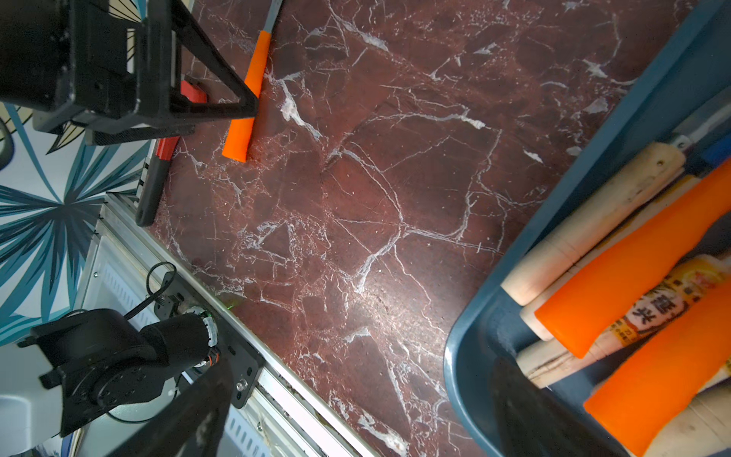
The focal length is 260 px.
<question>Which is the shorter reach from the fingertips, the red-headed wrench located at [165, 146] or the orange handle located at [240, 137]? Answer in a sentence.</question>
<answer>The orange handle — that one's closer.</answer>
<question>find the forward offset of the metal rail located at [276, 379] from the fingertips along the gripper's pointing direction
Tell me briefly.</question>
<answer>Approximately 5 inches.</answer>
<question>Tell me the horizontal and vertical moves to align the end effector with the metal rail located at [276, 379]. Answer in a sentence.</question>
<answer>Translate 4 inches left and 8 inches down.</answer>
